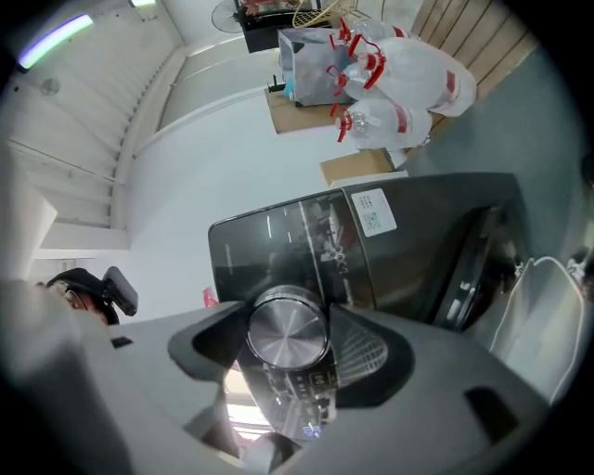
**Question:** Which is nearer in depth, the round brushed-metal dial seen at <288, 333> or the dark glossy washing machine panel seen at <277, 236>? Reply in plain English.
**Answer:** That's the round brushed-metal dial.

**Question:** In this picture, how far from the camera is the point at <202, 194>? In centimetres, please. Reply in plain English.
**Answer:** Depth: 91.1 cm.

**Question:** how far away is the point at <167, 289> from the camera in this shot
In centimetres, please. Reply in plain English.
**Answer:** The point at <167, 289> sits about 87.2 cm away.

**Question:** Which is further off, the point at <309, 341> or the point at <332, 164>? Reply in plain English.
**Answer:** I think the point at <332, 164>.

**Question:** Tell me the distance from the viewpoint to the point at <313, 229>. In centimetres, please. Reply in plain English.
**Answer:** Close to 10.2 cm.

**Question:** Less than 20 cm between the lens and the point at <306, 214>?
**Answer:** yes

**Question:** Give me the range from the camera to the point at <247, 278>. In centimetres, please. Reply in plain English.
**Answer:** That's 10.2 cm.

